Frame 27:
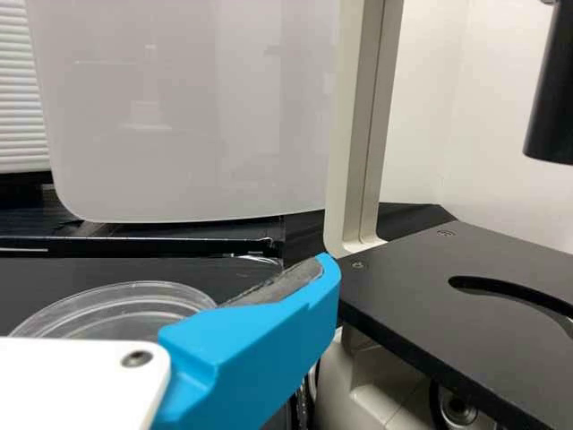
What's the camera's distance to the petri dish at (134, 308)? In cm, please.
24.1
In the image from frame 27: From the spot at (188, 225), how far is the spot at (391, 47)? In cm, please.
27.8
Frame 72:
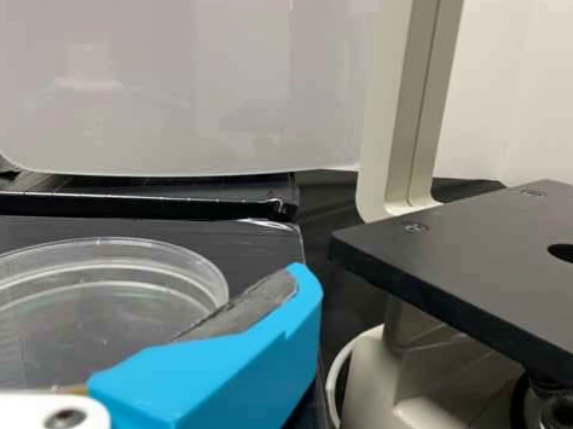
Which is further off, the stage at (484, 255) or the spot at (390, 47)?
spot at (390, 47)
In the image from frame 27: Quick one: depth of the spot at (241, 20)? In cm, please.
38.1
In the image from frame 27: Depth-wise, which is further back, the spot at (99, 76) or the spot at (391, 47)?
spot at (99, 76)
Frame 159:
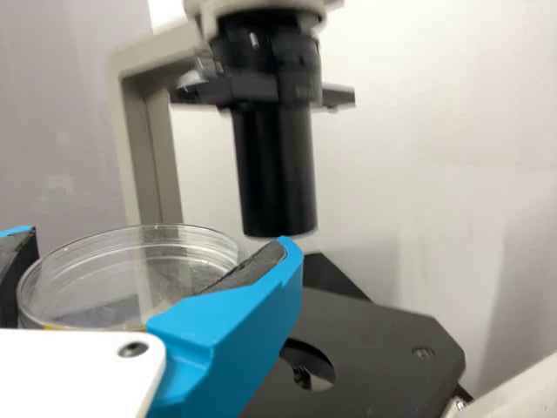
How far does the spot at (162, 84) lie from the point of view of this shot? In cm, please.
31.7
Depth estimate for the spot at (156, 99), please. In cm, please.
32.2
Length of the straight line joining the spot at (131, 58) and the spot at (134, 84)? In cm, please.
2.2
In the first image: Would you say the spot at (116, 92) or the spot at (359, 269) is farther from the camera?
spot at (116, 92)
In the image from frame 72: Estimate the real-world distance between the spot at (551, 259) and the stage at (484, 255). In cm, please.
2.7
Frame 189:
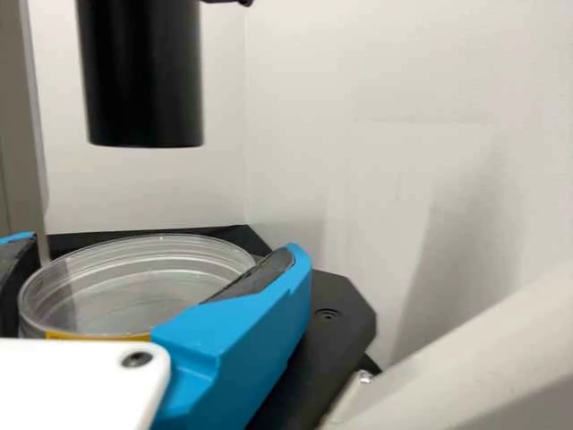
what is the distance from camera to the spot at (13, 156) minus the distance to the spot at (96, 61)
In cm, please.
10.6
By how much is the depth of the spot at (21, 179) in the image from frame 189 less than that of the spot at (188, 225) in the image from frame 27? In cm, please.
18.3
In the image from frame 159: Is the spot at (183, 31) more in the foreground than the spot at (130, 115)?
Yes.
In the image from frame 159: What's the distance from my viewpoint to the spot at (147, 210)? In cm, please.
32.9
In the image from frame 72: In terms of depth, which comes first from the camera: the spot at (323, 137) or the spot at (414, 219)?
spot at (414, 219)
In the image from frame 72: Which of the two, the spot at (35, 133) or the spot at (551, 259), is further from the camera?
spot at (35, 133)
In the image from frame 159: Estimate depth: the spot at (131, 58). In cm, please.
29.1
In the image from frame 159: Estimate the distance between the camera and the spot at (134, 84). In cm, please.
30.7
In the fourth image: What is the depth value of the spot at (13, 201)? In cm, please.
26.8
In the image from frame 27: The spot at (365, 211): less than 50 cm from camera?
Yes.
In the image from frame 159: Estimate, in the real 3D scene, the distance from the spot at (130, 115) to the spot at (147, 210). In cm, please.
7.7
